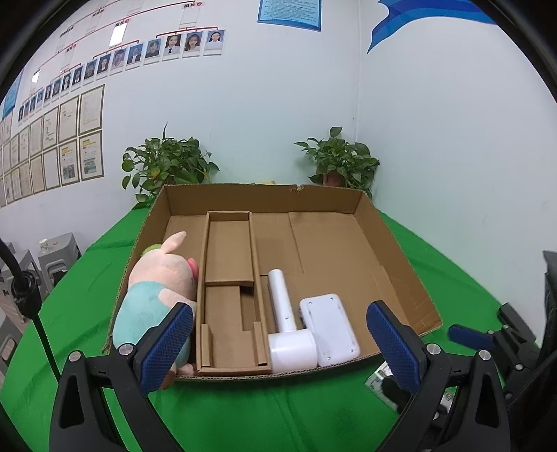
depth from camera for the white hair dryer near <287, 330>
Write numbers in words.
twenty-eight centimetres
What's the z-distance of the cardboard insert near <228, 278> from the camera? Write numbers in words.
thirty-three centimetres
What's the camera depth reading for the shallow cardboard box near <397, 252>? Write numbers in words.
forty centimetres
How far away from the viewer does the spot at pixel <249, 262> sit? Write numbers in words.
thirty-five centimetres
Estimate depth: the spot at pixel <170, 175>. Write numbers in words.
one hundred five centimetres
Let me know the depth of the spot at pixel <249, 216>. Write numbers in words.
forty-two centimetres
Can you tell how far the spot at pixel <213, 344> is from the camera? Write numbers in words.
twenty-five centimetres
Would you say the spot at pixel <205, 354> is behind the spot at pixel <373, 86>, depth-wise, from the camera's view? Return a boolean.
false
